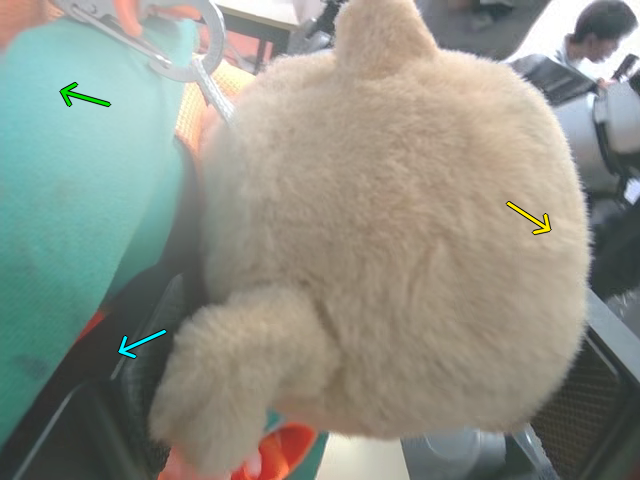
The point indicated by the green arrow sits 6.1 centimetres from the camera.
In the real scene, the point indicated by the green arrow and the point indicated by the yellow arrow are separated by 7.8 centimetres, point to point.
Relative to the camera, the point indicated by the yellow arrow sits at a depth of 6.0 centimetres.
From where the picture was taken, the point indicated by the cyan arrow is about 6.0 centimetres away.
